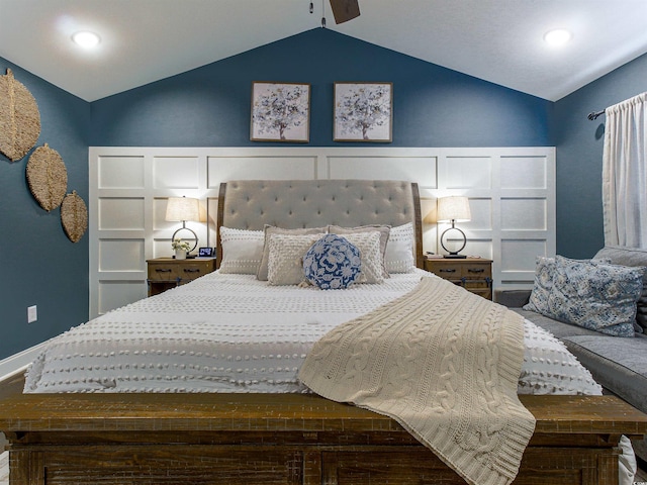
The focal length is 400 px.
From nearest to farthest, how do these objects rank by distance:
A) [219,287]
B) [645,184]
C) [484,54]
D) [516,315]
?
[516,315] < [219,287] < [645,184] < [484,54]

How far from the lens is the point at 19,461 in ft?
3.94

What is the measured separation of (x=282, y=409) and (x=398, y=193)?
2836 millimetres

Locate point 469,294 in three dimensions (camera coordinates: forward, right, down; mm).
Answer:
(2035, 744, 265)

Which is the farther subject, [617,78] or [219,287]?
[617,78]

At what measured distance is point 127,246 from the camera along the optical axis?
3.93 meters

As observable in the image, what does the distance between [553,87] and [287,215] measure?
2.71m

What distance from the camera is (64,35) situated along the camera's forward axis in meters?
2.91

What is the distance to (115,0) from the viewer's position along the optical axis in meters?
2.71

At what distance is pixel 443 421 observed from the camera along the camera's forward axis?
3.62 ft

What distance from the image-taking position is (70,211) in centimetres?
361

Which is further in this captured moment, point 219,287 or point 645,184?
point 645,184

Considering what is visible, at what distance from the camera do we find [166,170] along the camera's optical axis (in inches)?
153

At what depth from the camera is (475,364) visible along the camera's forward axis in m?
1.24

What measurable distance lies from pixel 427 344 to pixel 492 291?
2.73 metres

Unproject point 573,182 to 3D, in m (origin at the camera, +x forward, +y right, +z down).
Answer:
(3.68, 2.30, -0.55)

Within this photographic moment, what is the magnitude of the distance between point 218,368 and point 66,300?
302 centimetres

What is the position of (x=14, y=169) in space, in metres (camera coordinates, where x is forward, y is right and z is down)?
(2.99, -2.31, -0.55)

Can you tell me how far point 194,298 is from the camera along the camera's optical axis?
6.23ft

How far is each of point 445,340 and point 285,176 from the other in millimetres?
2881

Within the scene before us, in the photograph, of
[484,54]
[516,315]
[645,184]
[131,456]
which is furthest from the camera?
[484,54]

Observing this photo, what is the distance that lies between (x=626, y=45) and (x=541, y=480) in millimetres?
3128
